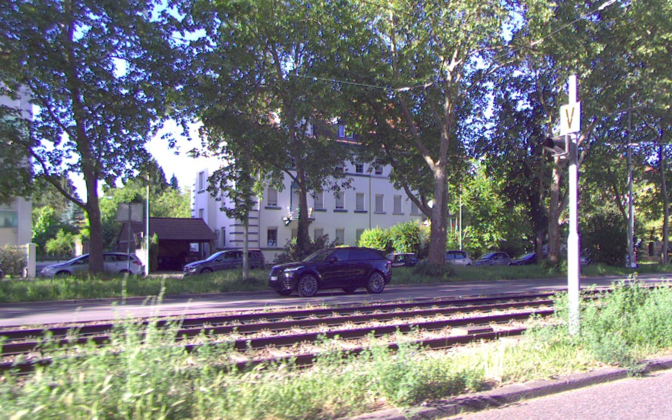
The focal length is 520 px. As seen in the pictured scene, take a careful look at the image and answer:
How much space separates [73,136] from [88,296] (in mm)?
8982

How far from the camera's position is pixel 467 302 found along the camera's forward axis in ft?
48.2

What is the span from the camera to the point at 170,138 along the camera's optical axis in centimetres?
2273

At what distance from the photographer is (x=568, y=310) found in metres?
6.64

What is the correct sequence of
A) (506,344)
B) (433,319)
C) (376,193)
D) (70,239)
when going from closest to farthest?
(506,344), (433,319), (376,193), (70,239)

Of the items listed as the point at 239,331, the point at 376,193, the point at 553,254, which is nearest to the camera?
the point at 239,331

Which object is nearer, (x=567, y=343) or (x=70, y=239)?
(x=567, y=343)

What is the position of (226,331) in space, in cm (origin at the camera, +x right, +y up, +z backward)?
(-199, -212, -935)

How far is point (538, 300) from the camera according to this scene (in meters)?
14.5

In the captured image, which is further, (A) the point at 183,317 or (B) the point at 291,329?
(A) the point at 183,317

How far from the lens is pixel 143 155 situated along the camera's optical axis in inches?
1079

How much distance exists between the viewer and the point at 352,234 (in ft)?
159

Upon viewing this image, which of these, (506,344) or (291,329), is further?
(291,329)

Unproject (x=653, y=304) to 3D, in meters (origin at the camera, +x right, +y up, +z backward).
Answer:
(4.51, -1.30, -7.51)

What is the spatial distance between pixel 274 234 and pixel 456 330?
36209mm

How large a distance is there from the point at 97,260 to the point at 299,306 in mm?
13266

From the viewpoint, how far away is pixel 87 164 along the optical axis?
2099 cm

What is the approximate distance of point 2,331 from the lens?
29.1 ft

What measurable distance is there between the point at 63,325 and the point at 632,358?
29.8 feet

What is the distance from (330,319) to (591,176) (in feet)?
135

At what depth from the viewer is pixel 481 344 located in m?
7.83

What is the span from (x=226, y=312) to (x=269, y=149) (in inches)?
526

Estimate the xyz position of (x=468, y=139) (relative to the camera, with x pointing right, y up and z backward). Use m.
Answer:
(9.99, 5.13, -40.17)
